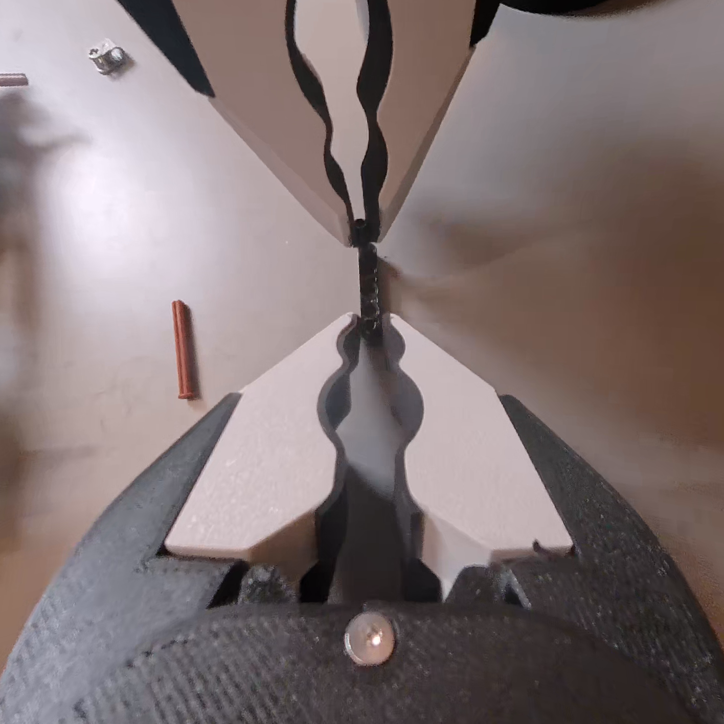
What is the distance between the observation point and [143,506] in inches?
2.81

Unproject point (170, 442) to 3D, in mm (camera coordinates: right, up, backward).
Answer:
(-70, -29, -155)

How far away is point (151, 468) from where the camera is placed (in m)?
0.079

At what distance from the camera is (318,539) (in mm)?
71

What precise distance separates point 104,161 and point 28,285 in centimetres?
6.4

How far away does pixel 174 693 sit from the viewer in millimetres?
47

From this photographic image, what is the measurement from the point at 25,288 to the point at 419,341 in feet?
0.561

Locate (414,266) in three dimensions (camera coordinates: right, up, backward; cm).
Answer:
(2.1, 3.8, -16.1)

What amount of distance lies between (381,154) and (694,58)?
164 millimetres

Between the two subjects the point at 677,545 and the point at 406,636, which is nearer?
the point at 406,636

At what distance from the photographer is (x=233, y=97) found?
90 mm

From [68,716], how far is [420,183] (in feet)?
0.579

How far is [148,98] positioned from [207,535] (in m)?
0.213

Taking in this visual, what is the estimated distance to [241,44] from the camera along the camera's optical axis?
8.3 cm

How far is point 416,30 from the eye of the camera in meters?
0.086

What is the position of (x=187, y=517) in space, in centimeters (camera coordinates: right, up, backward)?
(-2.9, -2.6, -7.0)

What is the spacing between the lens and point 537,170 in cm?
16.5

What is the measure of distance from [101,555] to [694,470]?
16.4cm

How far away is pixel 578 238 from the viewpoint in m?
0.156
